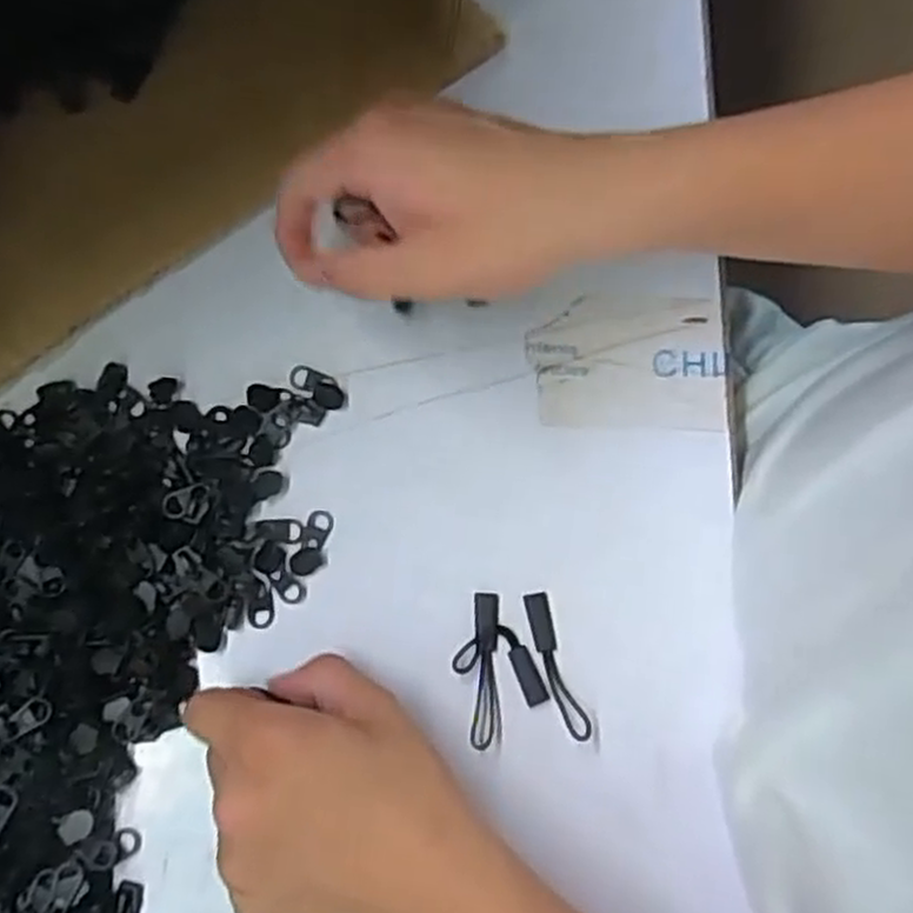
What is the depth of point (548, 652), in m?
0.356
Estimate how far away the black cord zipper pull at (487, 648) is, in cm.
36.2
